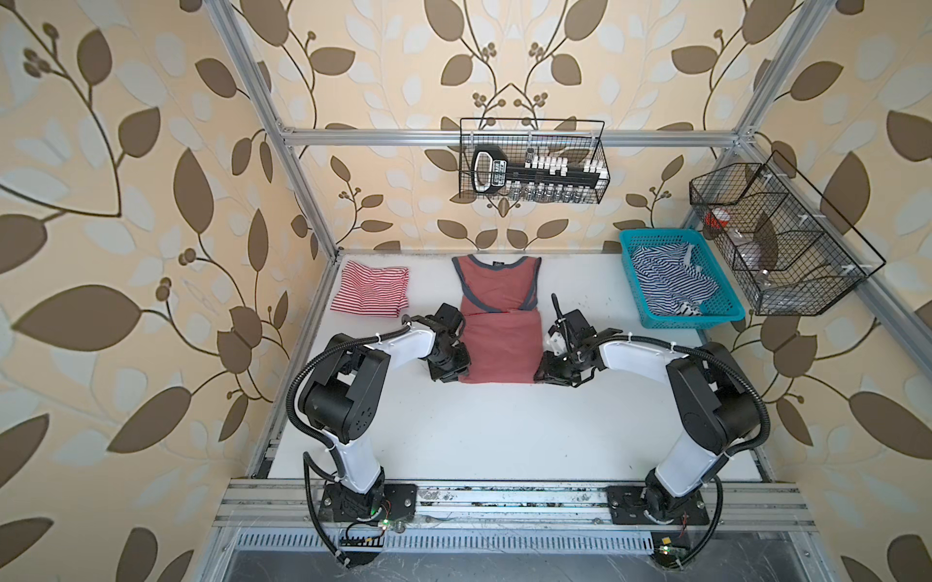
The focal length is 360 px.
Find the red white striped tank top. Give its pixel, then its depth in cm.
(363, 289), 111.2 cm
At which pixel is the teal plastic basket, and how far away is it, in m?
(676, 282), 1.103 m
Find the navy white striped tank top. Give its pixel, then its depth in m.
(671, 282), 1.106 m
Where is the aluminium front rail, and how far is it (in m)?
(441, 506), 0.764 m
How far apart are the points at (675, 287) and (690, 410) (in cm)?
69.5
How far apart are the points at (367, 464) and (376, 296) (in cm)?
55.5
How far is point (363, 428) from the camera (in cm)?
50.6
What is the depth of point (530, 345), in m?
0.985
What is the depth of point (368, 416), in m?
0.507
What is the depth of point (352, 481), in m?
0.616
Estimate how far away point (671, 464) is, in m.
0.621
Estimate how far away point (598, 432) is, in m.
0.853
